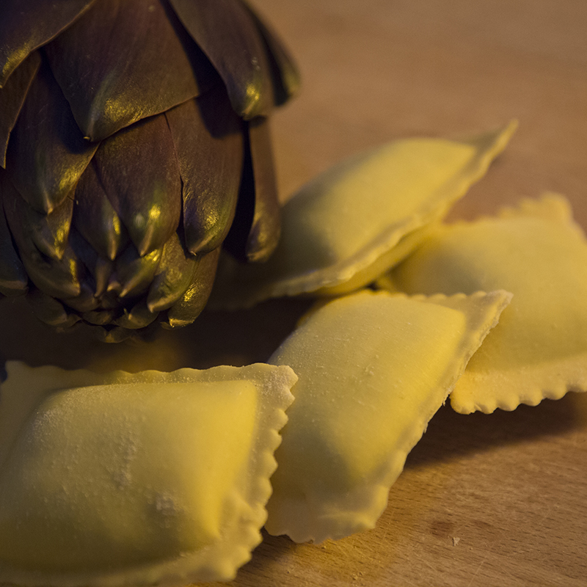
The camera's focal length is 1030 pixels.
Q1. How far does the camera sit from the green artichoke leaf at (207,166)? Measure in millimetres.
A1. ~161 millimeters

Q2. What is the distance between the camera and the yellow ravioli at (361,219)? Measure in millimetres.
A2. ~173 millimeters

